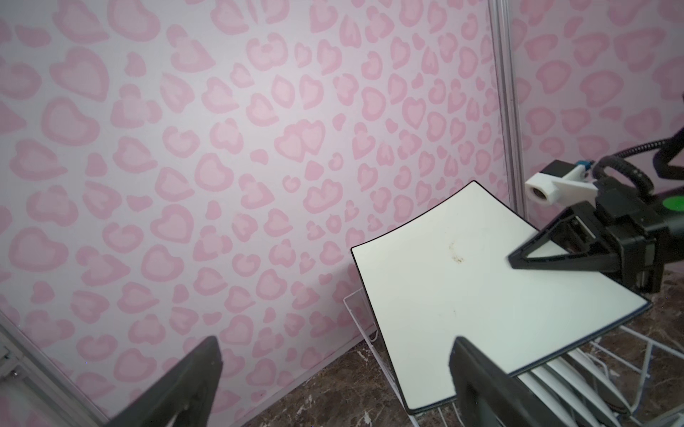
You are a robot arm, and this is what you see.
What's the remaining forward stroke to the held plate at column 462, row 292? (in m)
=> The held plate at column 462, row 292: 0.144 m.
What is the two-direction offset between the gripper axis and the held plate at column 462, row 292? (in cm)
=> You'd move 15.1 cm to the right and 11.1 cm down.
